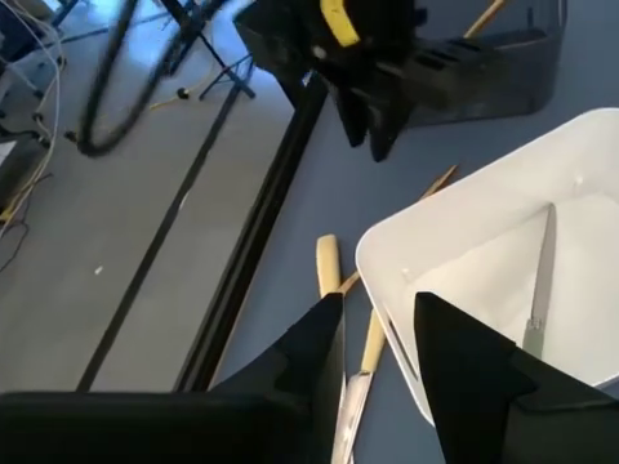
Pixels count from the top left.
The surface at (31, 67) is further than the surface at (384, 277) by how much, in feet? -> That's about 11.6ft.
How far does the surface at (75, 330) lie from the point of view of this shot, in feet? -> Maybe 6.1ft.
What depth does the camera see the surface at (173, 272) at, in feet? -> The surface at (173, 272) sits about 5.8ft away.
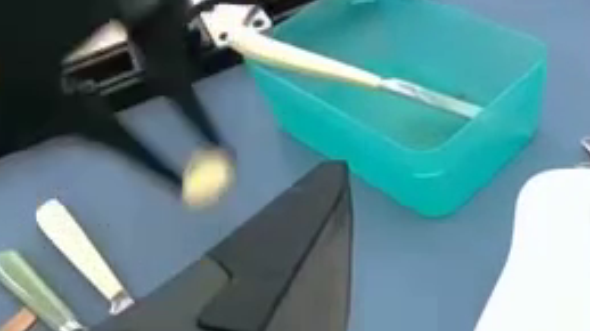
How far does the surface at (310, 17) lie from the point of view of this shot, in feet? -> Maybe 1.8ft.
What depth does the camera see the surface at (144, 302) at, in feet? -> The surface at (144, 302) sits about 0.2ft away.
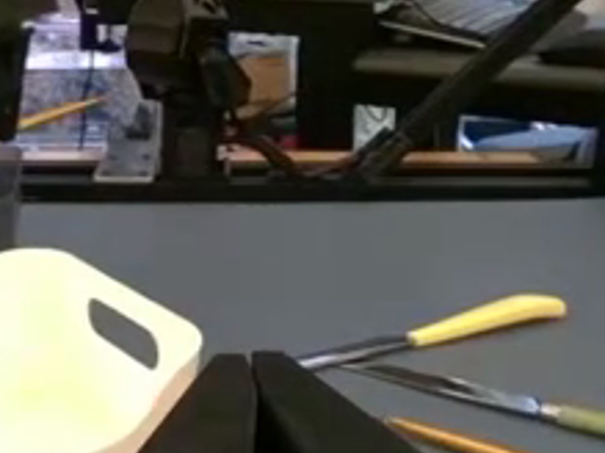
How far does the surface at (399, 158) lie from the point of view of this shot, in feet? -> Maybe 2.6ft.
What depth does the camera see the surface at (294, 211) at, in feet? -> The surface at (294, 211) sits about 2.5ft away.
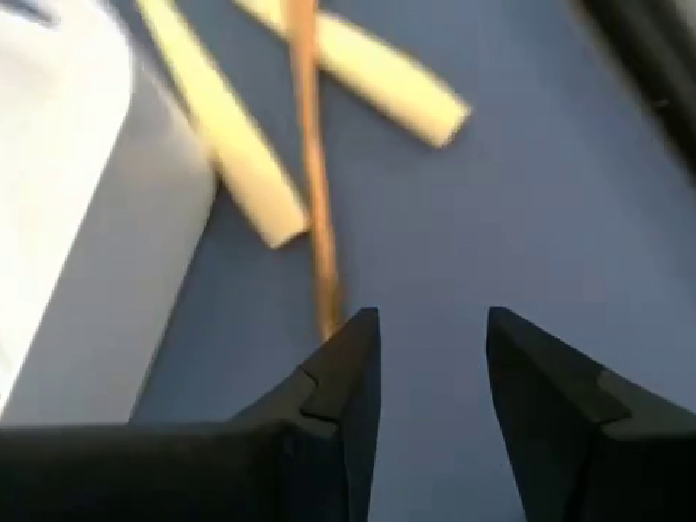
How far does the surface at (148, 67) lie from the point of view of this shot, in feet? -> Maybe 0.6ft.
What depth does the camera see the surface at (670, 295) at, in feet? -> The surface at (670, 295) sits about 0.6ft away.
